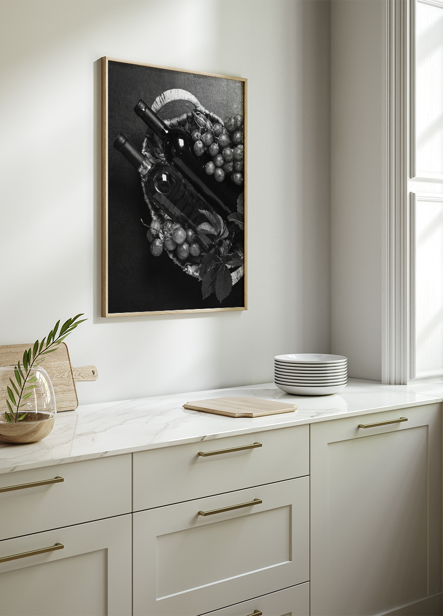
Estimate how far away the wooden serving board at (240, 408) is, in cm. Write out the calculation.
Opposite edges: (183, 407), (297, 407)
True size ≈ 37.5 cm
Size in the image = 297 - 183 = 114 px
Focal length ≈ 630 px
Depth = focal length * true size / size in the image = 630 * 37.5 / 114 = 207.2 cm
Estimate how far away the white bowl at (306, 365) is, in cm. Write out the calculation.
Opposite edges: (275, 365), (347, 363)
True size ≈ 26.6 cm
Size in the image = sqrt((347 - 275)^2 + (365 - 363)^2) = 72 px
Depth = focal length * true size / size in the image = 630 * 26.6 / 72 = 232.8 cm
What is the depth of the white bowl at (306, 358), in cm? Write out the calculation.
Opposite edges: (274, 358), (347, 358)
True size ≈ 29.2 cm
Size in the image = 347 - 274 = 73 px
Depth = focal length * true size / size in the image = 630 * 29.2 / 73 = 252.0 cm
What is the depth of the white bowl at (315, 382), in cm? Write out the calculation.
Opposite edges: (274, 381), (347, 380)
True size ≈ 27.1 cm
Size in the image = sqrt((347 - 274)^2 + (381 - 380)^2) = 73 px
Depth = focal length * true size / size in the image = 630 * 27.1 / 73 = 233.9 cm
